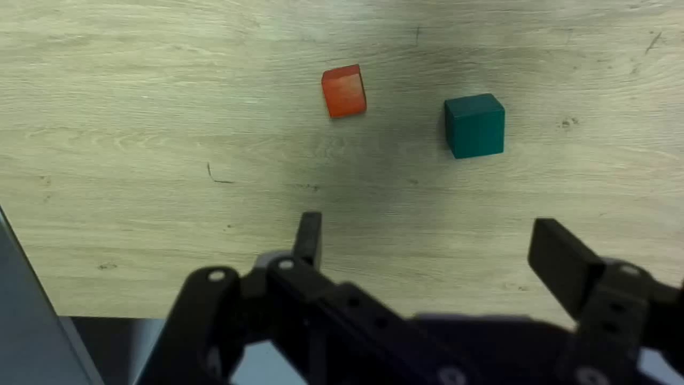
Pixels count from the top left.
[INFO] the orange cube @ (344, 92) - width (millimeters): 42
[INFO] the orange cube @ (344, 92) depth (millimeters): 403
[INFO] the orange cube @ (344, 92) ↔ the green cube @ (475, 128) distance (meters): 0.136
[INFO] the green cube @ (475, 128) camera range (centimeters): 38.9
